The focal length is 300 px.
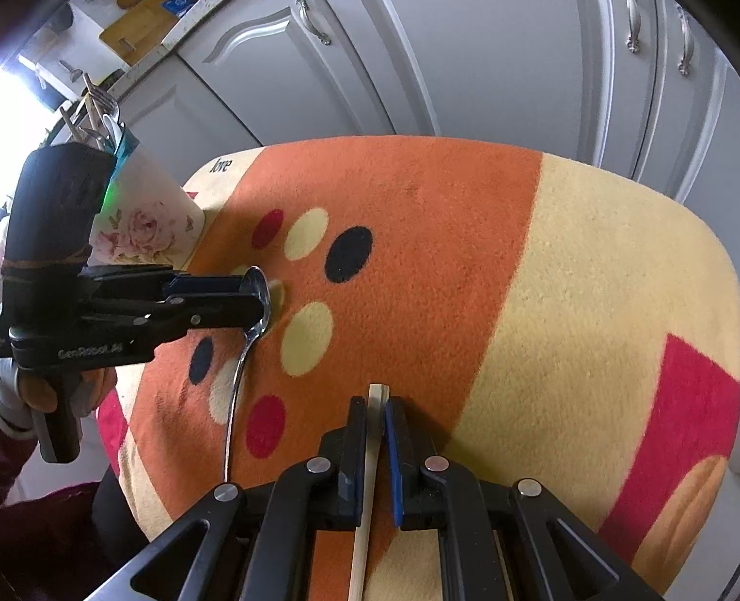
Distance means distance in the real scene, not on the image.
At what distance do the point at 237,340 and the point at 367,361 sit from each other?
92 millimetres

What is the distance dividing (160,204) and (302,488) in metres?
0.258

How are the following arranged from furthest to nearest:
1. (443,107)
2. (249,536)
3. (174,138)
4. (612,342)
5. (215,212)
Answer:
(174,138), (443,107), (215,212), (612,342), (249,536)

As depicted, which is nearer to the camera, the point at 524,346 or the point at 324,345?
the point at 524,346

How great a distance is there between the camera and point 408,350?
5.20 inches

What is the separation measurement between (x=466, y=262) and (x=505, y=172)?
68 mm

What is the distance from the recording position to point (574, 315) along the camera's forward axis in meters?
0.108

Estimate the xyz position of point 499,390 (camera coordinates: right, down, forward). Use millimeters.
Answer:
(53, 36, 110)

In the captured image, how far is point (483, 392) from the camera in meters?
0.112

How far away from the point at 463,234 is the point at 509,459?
10.8 cm

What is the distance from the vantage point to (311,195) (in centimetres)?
20.6

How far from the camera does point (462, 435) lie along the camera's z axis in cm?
10.8

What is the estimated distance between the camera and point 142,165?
0.180 m

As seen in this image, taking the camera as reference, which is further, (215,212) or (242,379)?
(215,212)

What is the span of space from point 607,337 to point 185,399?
0.255 meters

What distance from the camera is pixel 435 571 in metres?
0.084

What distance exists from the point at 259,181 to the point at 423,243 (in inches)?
7.19

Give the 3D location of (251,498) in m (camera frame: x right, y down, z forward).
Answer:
(-0.032, 0.052, 0.062)

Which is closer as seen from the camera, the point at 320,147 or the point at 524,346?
the point at 524,346

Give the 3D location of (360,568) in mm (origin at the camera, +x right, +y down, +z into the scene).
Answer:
(-4, 117, 92)

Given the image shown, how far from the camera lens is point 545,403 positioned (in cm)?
10.0

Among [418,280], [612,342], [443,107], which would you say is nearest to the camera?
[612,342]

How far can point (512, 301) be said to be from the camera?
123 millimetres
